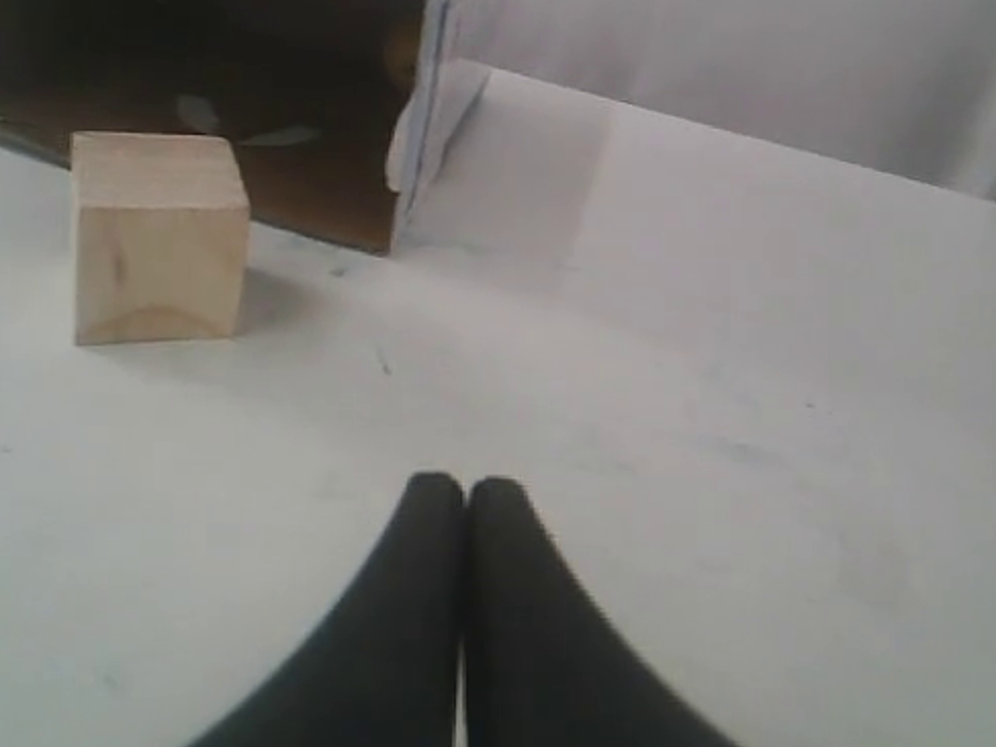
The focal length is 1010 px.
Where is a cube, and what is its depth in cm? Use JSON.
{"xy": [162, 224], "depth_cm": 36.7}
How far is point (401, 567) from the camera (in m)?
0.093
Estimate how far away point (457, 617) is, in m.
0.092
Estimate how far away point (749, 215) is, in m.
0.596
